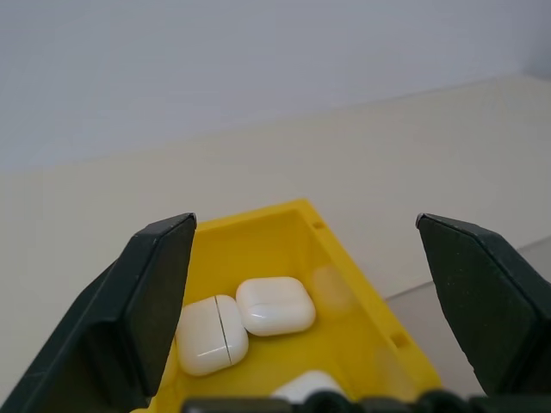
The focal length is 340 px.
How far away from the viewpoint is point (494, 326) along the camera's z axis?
6.8 cm

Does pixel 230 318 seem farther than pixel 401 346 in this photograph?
Yes

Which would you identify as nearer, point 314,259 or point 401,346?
point 401,346

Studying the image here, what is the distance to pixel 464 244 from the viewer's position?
0.08m

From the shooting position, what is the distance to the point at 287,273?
24.1cm

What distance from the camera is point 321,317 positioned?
0.703ft

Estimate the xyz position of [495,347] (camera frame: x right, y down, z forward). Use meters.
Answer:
(0.045, 0.028, 0.068)

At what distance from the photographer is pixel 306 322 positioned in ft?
0.69

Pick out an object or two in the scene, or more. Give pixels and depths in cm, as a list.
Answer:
- small glossy white rounded case (275,305): 21.1 cm

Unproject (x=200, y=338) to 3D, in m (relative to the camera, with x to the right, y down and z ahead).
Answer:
(-0.044, 0.077, 0.200)

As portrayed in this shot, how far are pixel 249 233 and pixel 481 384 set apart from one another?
165 millimetres

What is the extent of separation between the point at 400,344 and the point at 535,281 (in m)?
0.08

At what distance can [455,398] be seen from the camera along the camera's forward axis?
0.165 ft

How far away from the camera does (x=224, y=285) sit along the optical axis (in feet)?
0.77

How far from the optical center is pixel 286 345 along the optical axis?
21.2 cm

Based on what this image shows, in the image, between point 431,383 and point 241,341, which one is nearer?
point 431,383

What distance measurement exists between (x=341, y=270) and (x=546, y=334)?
0.12 metres

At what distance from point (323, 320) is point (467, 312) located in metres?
0.14
